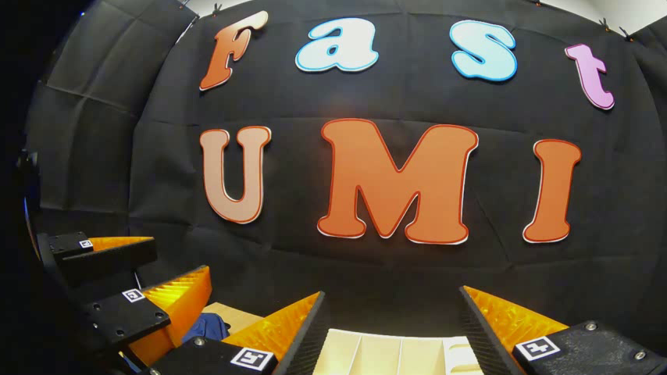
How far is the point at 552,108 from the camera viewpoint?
1.300 feet

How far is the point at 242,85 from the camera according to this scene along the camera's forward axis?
645 millimetres

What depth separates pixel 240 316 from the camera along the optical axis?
71.2cm

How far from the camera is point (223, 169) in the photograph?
686 millimetres

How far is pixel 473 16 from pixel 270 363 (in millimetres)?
806

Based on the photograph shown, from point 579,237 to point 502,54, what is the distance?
0.579 metres

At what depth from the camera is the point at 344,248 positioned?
58.6 centimetres

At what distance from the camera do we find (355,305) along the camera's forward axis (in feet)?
1.986

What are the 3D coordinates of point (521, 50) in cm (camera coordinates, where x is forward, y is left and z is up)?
(40.9, -45.5, 41.1)

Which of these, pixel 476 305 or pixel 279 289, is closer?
pixel 476 305

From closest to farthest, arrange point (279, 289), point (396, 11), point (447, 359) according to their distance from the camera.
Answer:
point (447, 359), point (396, 11), point (279, 289)

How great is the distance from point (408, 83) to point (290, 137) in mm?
314

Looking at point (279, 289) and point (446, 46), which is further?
point (279, 289)

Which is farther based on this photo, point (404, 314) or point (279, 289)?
point (279, 289)

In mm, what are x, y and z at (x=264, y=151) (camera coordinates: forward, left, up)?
(623, 181, 102)

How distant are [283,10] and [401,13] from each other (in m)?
0.386

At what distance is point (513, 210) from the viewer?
44.8 cm

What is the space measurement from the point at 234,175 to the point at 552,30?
1.063 meters

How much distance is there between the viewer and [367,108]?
53.1cm

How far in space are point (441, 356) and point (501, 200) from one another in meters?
0.395

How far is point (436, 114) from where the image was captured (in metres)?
0.484

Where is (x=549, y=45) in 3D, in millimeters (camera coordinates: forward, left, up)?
(377, -562, 460)

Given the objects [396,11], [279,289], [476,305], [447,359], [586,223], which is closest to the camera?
[476,305]
